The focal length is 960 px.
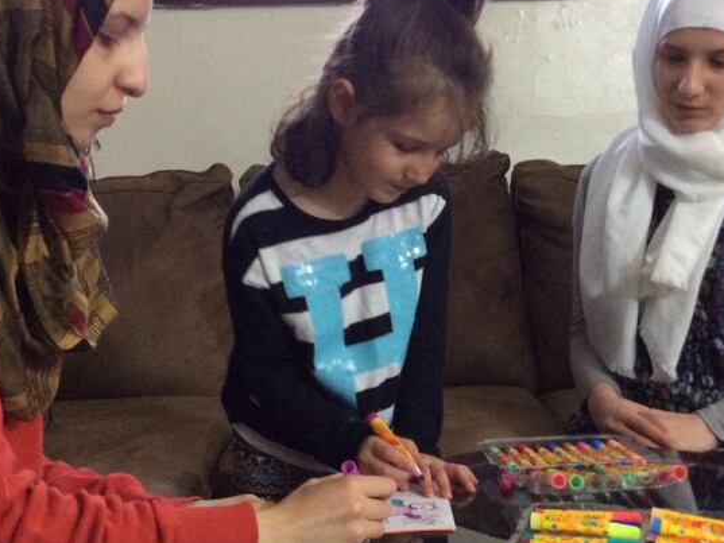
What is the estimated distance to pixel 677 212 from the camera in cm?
145

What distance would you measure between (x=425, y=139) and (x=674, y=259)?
1.46 ft

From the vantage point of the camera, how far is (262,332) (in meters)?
1.33

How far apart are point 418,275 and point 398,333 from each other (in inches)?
3.6

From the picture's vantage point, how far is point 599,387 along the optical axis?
1.50 meters

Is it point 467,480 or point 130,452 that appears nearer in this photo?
point 467,480

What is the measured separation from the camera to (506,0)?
2.32 m

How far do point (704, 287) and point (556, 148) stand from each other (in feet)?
3.27

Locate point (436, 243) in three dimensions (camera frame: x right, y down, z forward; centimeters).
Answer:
(11, -4, 144)

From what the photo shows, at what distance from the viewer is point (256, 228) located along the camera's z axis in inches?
51.8

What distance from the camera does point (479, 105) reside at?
1.30 m

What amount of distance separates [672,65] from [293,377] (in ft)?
2.43

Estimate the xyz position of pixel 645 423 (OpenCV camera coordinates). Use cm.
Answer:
(40, 21, 135)

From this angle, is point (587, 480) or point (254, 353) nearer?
point (587, 480)

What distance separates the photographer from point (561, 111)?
2379 mm

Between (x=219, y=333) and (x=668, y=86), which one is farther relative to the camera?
(x=219, y=333)

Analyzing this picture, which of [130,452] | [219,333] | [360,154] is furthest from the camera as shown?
[219,333]

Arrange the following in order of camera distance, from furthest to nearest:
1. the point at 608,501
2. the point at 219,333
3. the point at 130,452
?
the point at 219,333 → the point at 130,452 → the point at 608,501

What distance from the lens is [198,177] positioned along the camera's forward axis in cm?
220

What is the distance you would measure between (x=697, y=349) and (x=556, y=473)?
451 millimetres

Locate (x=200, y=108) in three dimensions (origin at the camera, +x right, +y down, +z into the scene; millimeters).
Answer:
(-400, -403, 2383)

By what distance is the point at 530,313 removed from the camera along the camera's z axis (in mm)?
2161

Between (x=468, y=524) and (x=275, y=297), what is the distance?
434 millimetres
